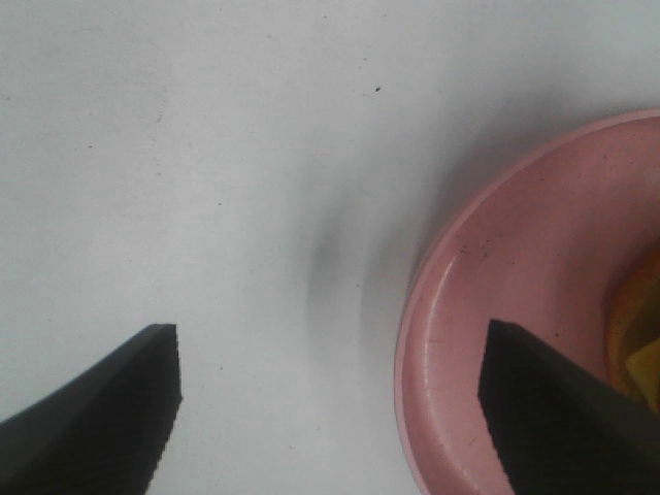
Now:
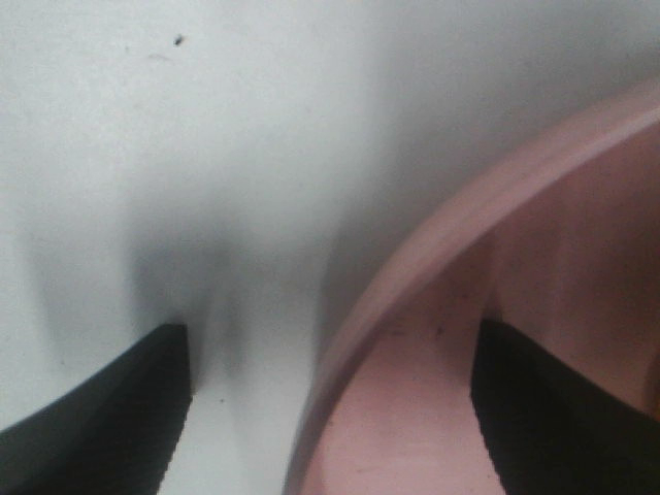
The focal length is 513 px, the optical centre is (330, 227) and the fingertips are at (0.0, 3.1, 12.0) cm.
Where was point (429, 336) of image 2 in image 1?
[479, 257]
